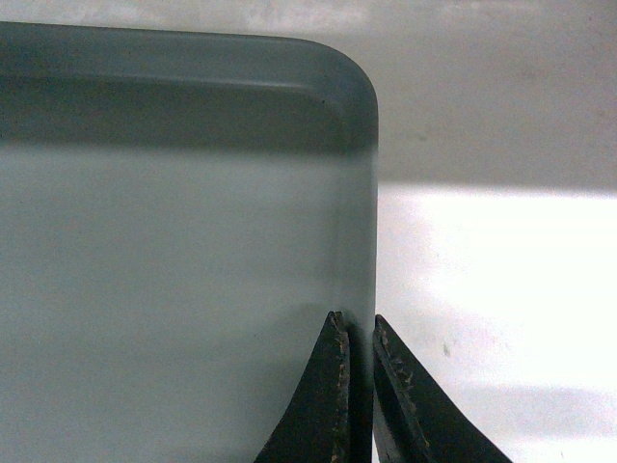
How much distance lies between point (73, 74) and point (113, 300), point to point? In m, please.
0.091 m
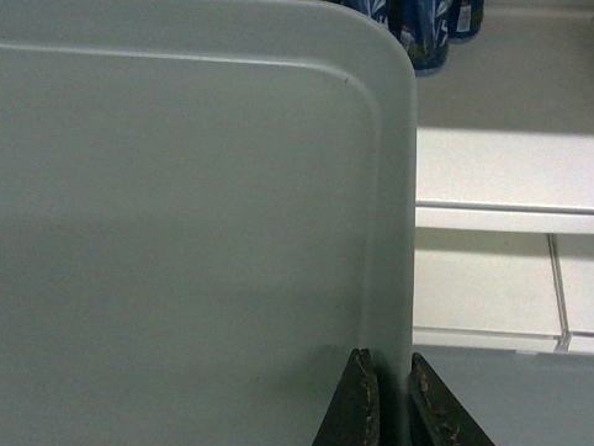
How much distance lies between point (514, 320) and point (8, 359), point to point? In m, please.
0.752 m
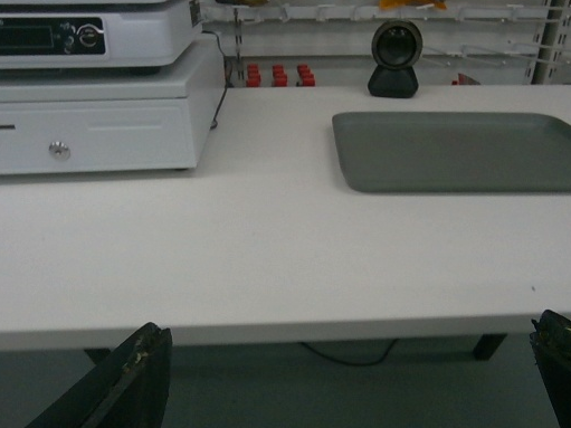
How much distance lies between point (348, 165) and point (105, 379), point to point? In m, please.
0.504 m
